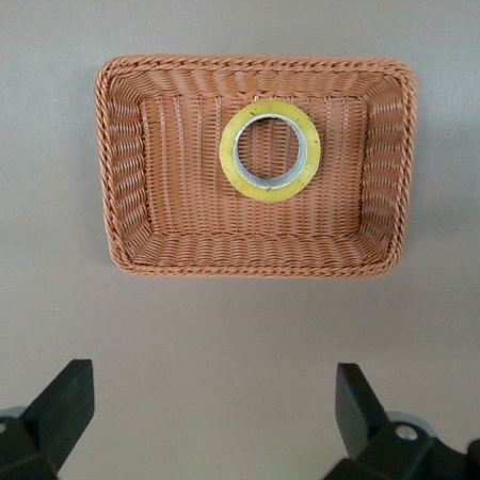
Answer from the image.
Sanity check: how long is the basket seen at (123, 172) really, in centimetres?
I'd put the basket seen at (123, 172) at 34.9 cm.

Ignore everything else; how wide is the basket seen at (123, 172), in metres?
It's about 0.246 m across.

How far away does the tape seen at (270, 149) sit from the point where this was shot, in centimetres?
51.5 cm.

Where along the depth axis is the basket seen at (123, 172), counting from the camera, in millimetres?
Its depth is about 489 mm.

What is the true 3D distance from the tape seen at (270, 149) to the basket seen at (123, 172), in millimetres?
That's roughly 181 mm.

